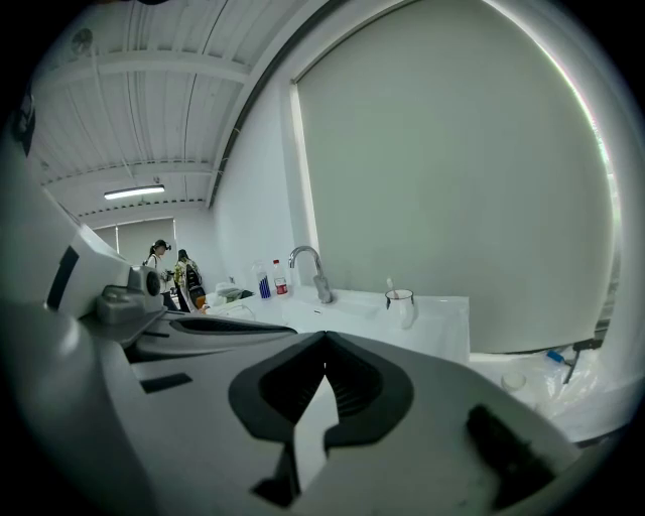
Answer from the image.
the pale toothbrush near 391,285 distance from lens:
0.336 m.
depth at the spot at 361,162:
0.677 m.
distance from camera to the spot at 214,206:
3.193 m.
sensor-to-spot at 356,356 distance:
0.068 m.
